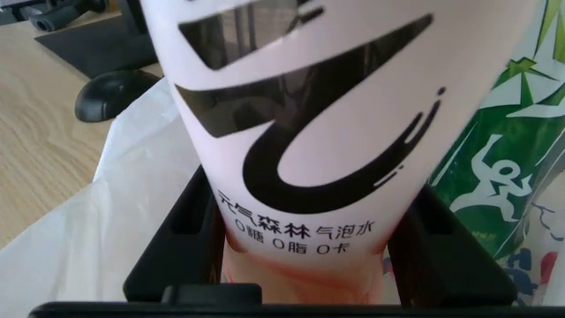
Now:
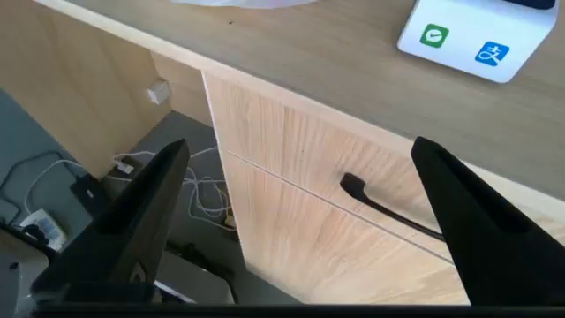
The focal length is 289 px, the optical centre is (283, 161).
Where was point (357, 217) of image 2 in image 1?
out of view
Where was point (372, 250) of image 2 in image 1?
out of view
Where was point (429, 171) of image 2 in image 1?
on the gripper
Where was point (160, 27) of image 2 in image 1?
out of view
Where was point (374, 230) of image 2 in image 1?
out of view
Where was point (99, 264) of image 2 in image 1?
on the gripper
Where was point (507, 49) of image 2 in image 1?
out of view
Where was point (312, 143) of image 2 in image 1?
out of view
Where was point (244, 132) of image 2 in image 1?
out of view
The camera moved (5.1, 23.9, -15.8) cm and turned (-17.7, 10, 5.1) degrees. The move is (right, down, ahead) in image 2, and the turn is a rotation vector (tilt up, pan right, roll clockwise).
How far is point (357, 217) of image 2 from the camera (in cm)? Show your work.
Match in image 1: out of view, so can't triangulate
Depth ≈ 37.7 cm
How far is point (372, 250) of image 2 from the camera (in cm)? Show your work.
Match in image 1: out of view, so can't triangulate
Depth ≈ 43.7 cm
